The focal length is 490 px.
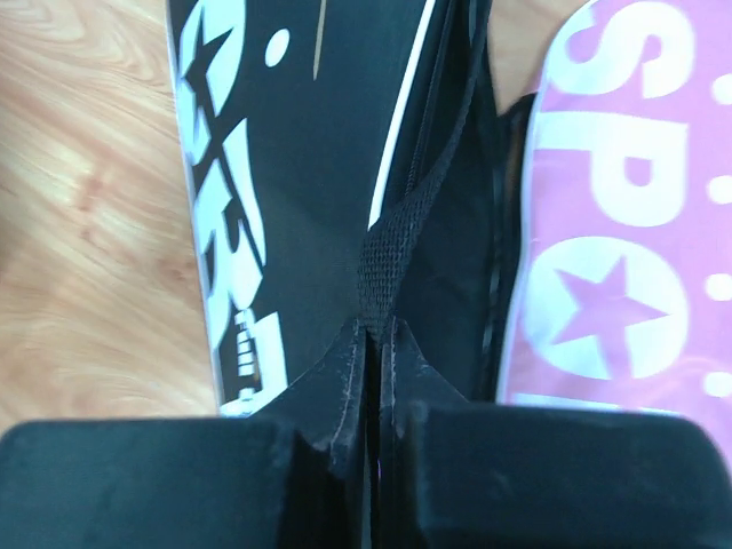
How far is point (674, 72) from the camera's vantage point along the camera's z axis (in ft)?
1.080

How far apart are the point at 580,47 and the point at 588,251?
0.480ft

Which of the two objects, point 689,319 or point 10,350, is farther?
point 10,350

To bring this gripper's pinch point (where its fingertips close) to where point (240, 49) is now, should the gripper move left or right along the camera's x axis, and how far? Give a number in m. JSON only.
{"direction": "left", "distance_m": 0.054}

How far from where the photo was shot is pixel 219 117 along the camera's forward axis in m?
0.237

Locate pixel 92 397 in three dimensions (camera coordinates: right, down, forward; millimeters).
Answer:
(-184, 83, 331)

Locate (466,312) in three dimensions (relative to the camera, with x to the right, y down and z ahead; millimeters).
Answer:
(62, 24, 305)

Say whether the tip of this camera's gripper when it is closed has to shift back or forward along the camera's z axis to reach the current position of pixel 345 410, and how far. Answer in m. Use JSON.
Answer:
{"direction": "back", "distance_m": 0.069}

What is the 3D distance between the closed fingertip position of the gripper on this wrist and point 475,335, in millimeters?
177

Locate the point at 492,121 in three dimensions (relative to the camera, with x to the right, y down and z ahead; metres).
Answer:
(0.084, -0.101, 0.324)

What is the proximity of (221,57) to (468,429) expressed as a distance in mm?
249

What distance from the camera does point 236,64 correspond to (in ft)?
0.749

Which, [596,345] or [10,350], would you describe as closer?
[596,345]

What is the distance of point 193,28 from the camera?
0.265 m

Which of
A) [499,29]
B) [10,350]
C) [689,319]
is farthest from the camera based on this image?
[499,29]

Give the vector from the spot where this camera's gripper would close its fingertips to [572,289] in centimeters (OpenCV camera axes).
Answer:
(13.6, -0.7, 16.2)

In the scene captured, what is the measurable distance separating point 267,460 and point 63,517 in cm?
1.3

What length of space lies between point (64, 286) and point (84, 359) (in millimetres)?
53

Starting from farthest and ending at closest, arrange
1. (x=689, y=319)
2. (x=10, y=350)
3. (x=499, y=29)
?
(x=499, y=29)
(x=10, y=350)
(x=689, y=319)

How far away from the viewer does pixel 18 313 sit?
33.9 centimetres

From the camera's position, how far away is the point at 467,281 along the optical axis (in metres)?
0.306

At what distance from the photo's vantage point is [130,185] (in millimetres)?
351

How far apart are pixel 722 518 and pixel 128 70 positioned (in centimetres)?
42.3

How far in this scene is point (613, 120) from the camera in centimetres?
32.5

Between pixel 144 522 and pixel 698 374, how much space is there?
354mm

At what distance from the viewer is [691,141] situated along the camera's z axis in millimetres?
324

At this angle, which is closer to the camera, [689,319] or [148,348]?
[689,319]
